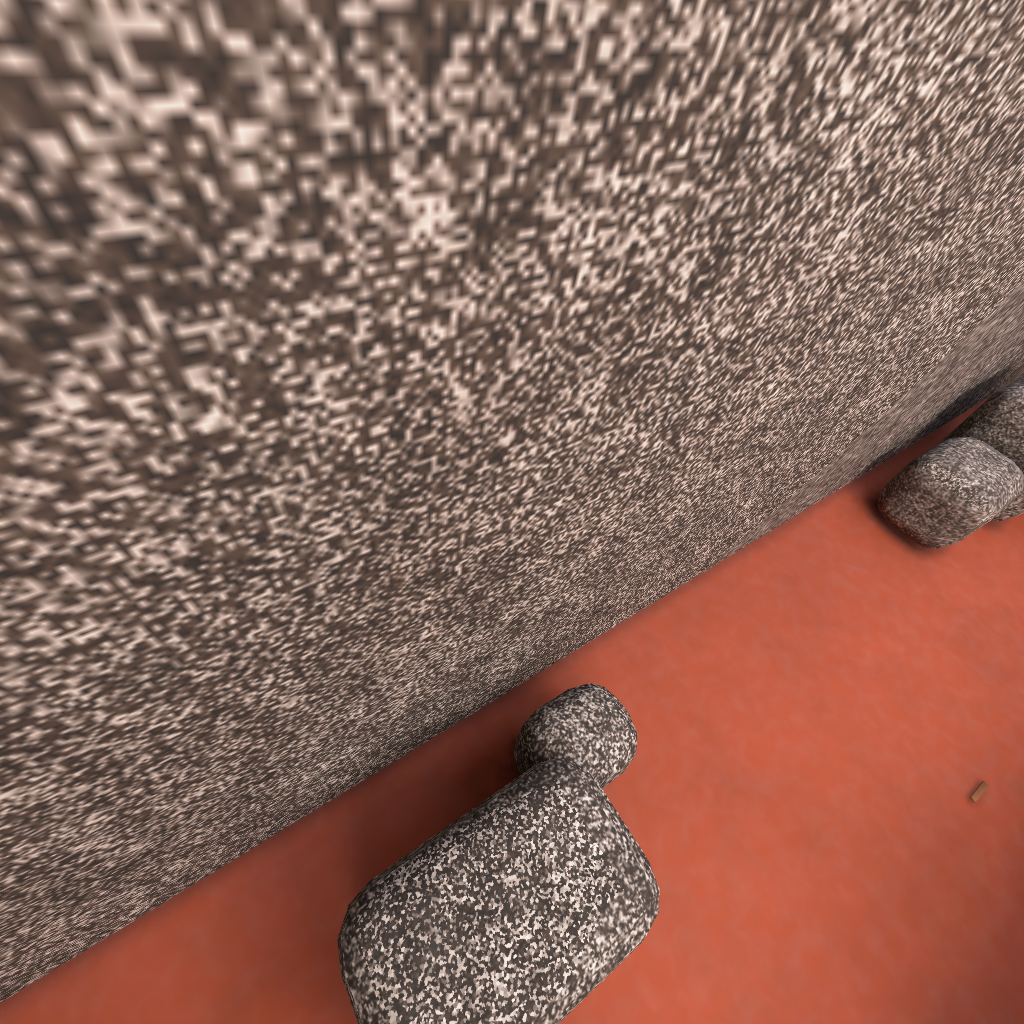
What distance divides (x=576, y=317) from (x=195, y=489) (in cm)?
30.9

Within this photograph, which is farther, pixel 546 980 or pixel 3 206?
pixel 546 980

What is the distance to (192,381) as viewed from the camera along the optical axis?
0.29 metres

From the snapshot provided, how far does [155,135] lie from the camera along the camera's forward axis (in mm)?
206

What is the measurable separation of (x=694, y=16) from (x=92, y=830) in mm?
945

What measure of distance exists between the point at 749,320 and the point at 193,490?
1.896 feet

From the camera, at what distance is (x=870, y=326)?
82.6 centimetres

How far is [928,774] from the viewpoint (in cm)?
133.2

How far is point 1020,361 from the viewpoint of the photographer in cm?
212.8

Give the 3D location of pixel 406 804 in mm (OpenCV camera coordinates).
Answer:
(-233, 647, 1145)

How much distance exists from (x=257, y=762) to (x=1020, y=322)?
219.3 cm

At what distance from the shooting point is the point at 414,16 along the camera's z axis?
0.733 ft

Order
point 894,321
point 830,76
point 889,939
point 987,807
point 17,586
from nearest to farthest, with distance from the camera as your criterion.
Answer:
1. point 17,586
2. point 830,76
3. point 894,321
4. point 889,939
5. point 987,807

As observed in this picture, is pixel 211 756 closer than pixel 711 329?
No

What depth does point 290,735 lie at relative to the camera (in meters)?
0.74

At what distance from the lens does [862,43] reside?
14.85 inches

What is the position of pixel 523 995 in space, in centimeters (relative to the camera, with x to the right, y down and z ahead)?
(1.6, 65.7, 70.3)

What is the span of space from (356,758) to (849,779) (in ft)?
3.94

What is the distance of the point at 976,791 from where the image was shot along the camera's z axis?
1.31m

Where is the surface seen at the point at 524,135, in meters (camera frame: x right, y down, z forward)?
(0.007, -0.210, 0.288)

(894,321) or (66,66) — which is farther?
(894,321)

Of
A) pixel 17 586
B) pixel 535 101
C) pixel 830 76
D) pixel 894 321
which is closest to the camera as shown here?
pixel 535 101

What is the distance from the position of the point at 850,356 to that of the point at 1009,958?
4.411 feet
